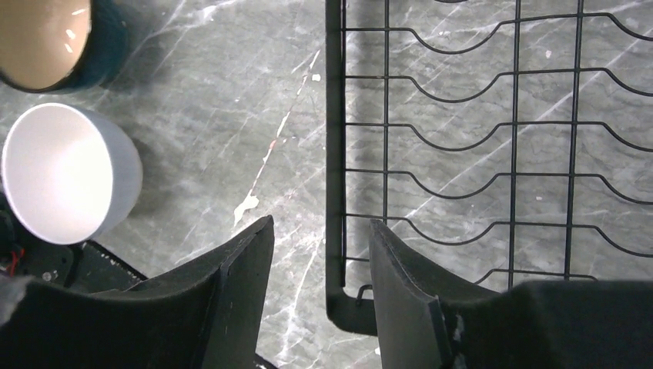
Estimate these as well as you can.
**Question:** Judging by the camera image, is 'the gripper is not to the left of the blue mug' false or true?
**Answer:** true

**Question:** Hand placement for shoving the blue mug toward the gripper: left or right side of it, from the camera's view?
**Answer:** left

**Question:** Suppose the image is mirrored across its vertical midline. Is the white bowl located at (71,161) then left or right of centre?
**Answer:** right

